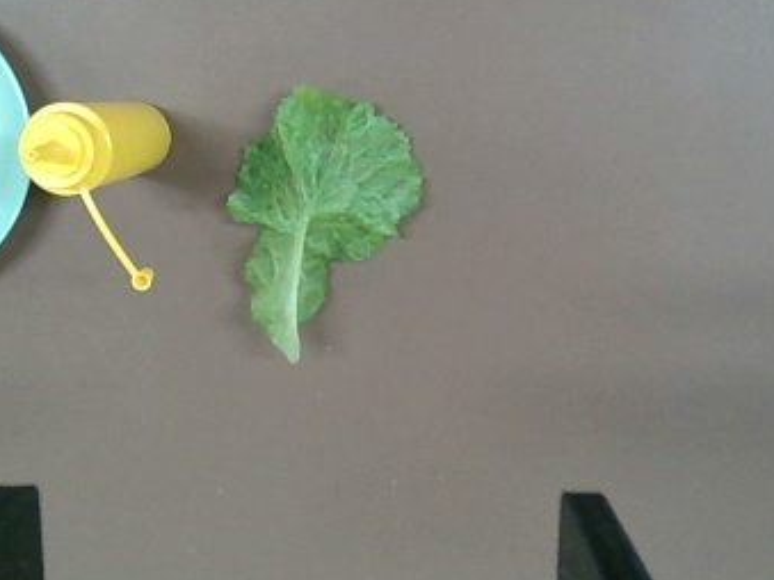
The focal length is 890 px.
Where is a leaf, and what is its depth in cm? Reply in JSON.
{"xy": [327, 188], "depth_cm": 57.1}
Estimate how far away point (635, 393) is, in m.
0.602
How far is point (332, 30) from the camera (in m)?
0.576
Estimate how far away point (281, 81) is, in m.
0.581
